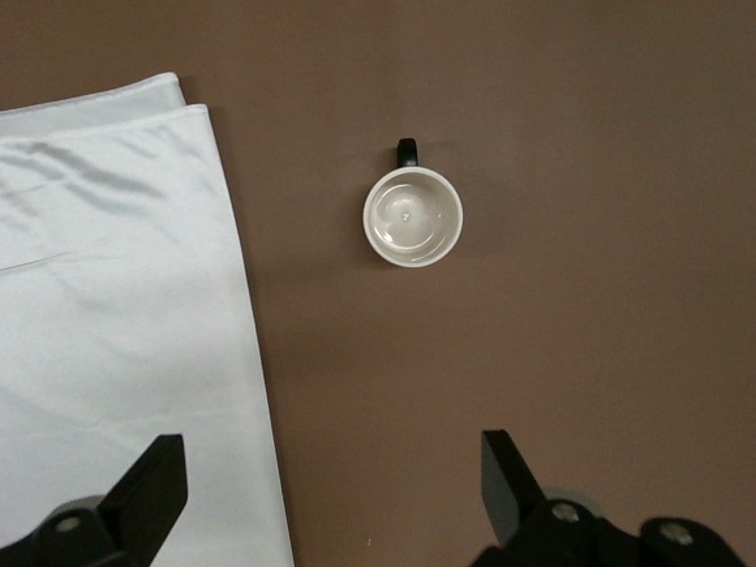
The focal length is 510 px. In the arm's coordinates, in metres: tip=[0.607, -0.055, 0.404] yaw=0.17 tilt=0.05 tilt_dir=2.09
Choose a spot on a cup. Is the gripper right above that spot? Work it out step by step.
Cup: pixel (412, 215)
Spot straight below the gripper: (361, 283)
Offset right in the picture ≈ 0.058 m
Offset up in the picture ≈ 0.075 m
Picture right, in the arm's axes = (cos(yaw), sin(yaw)) = (cos(0.17), sin(0.17)) = (0.986, 0.169)
Picture up, in the arm's axes = (-sin(yaw), cos(yaw)) = (-0.169, 0.986)
Move = offset right * picture right + offset up * picture up = 0.058 * (0.986, 0.169) + 0.075 * (-0.169, 0.986) = (0.045, 0.084) m
Target = tip + move = (0.607, -0.055) + (0.045, 0.084) = (0.652, 0.029) m
Distance to move = sqrt(0.045^2 + 0.084^2) = 0.095 m
Lined up (within 0.02 m)? 0.095 >= 0.02, so no
